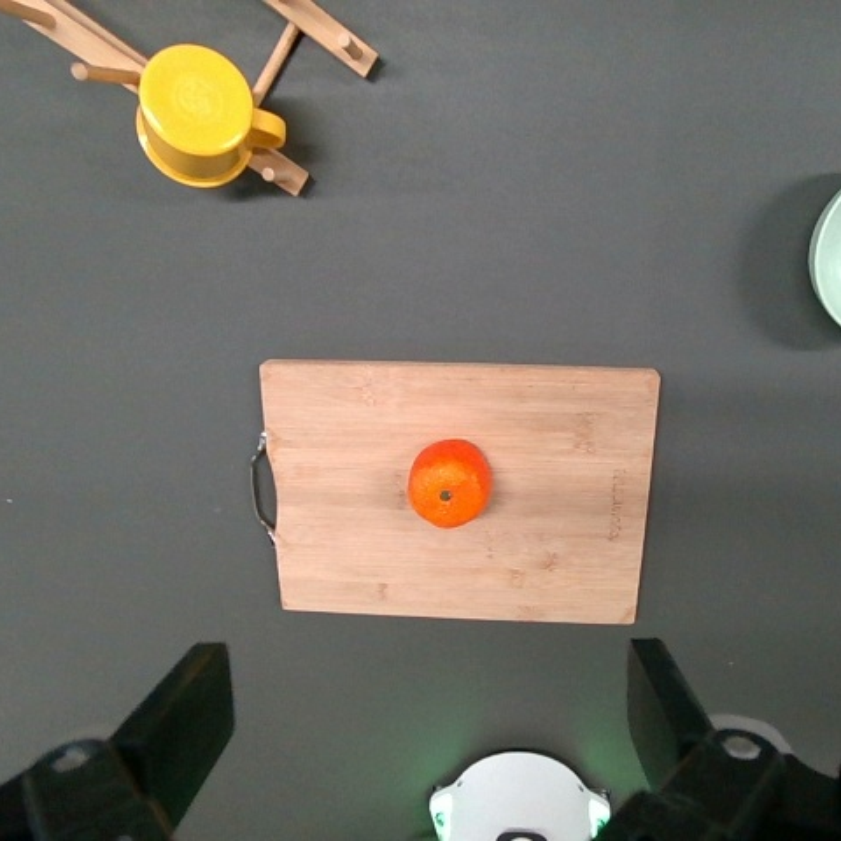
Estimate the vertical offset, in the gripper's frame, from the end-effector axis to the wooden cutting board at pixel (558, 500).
Down by 38 millimetres

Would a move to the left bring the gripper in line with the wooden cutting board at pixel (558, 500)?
No

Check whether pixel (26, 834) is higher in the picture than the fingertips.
No

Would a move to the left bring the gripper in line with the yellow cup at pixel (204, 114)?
Yes

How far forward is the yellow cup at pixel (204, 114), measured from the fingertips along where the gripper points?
~279 millimetres

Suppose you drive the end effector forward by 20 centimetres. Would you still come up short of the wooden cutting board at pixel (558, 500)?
Yes

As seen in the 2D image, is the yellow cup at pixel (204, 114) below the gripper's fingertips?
No

